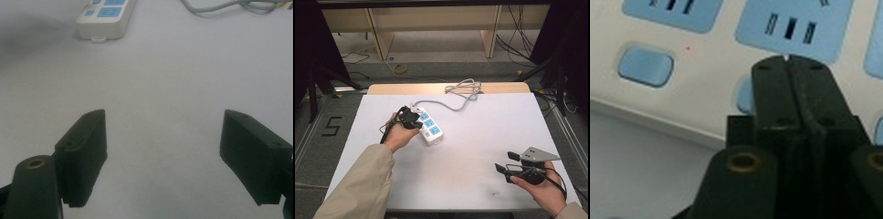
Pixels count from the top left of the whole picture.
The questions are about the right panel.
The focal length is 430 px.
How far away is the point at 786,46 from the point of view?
137 millimetres

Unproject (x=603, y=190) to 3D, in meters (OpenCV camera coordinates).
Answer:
(-0.049, 0.029, 0.164)

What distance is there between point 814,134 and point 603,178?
110mm

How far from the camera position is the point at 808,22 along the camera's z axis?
13.8 cm

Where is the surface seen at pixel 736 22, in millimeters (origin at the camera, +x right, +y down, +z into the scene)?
(0, -29, 141)

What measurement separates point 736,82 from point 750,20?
2.2cm

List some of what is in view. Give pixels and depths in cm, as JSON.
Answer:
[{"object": "strip", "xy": [778, 40], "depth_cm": 13.8}]

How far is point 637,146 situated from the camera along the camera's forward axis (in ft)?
0.546

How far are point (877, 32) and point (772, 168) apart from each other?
81 millimetres

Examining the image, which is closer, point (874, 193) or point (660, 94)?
point (874, 193)

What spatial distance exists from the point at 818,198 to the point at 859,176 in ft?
0.041

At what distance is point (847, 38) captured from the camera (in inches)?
5.28

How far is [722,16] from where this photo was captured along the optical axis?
143 mm

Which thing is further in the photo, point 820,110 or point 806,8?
point 806,8

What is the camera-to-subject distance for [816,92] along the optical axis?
9.1cm

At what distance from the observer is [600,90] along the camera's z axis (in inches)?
5.61

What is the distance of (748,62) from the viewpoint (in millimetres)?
137
